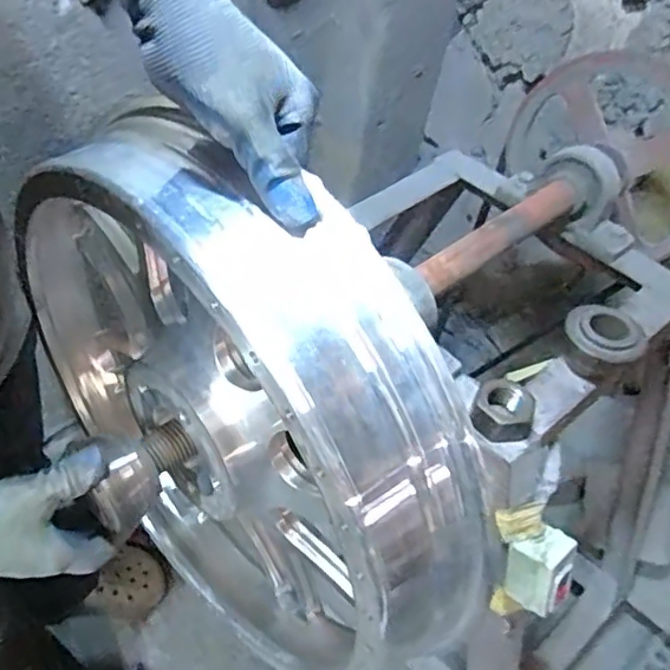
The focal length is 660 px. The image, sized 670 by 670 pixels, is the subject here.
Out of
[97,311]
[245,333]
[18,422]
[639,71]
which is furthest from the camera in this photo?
[639,71]

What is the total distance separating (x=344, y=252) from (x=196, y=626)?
0.875m

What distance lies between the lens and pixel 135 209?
386 mm

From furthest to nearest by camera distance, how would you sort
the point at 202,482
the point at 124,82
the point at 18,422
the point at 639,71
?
the point at 639,71 > the point at 124,82 > the point at 18,422 > the point at 202,482

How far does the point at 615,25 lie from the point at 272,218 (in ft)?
2.689

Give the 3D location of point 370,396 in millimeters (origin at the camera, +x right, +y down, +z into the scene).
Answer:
(17, 36, 377)

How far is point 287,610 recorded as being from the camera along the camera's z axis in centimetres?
69.0

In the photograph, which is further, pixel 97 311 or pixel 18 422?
pixel 97 311

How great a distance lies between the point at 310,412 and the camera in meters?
0.360

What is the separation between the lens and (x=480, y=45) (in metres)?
1.148

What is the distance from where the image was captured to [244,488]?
0.511 m

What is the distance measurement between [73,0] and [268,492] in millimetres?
632

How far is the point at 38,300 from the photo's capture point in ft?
2.088

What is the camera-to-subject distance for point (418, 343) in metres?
0.387

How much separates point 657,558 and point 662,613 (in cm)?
11.0

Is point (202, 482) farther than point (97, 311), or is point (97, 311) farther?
point (97, 311)

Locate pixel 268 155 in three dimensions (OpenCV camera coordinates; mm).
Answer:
(-40, -98, 373)

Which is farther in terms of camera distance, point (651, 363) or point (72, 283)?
point (651, 363)

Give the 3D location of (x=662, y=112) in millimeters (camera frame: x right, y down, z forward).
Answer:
(436, -298, 991)

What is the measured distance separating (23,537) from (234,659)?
0.694m

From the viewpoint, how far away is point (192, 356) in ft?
1.697

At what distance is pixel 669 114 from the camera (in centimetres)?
97.5

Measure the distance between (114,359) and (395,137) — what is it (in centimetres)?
75.8
